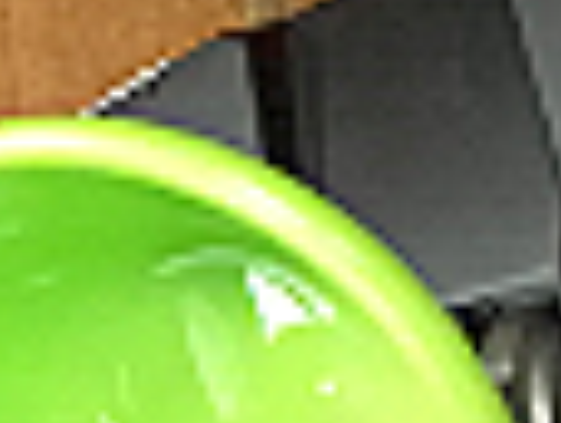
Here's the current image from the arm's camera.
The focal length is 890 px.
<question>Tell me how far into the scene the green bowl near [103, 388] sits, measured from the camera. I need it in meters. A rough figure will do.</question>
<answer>0.18m</answer>
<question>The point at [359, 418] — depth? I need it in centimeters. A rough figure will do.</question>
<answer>16cm</answer>
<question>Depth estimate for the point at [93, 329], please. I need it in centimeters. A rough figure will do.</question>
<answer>18cm</answer>
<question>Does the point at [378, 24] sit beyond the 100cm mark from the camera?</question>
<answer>No</answer>
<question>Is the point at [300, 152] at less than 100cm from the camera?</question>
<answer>Yes</answer>
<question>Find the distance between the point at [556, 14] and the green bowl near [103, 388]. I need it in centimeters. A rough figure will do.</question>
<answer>37cm</answer>
